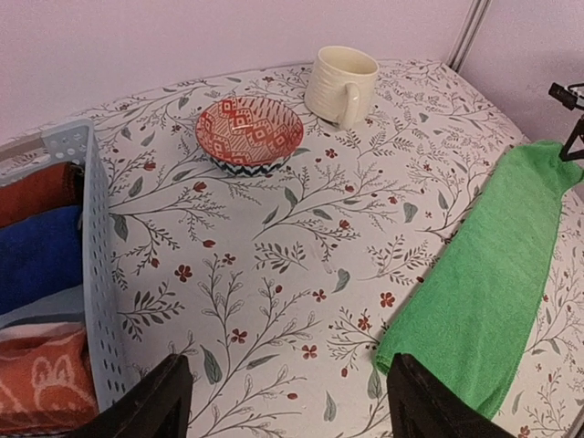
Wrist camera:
Q: Quick check: fingertips to the green towel at (467, 321), along the approach axis, how far?
[A] 14.0 cm
[B] 8.8 cm
[C] 5.5 cm
[D] 3.4 cm
A: [A] 14.0 cm
Q: Check whether the orange towel at (47, 394) sits less than 40 cm away from the jaw tips.
[A] No
[B] Yes
A: [B] Yes
Q: Tell me the sideways offset of the green towel at (467, 321) relative to the end effector.
[A] 18.6 cm left
[B] 18.6 cm right
A: [B] 18.6 cm right
